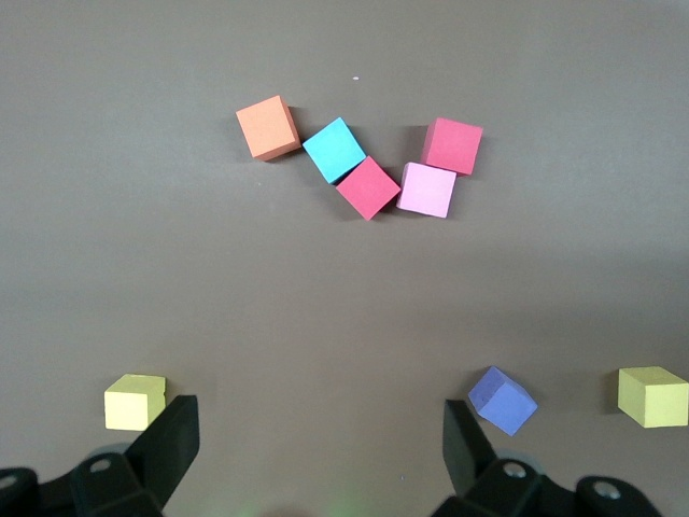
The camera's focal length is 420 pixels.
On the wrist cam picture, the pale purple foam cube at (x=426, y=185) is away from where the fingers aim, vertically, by 0.128 meters up.
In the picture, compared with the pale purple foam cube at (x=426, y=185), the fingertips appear lower.
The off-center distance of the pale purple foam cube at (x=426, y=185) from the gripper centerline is 0.111 meters right.
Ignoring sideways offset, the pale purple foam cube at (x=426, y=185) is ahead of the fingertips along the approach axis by 0.383 meters.
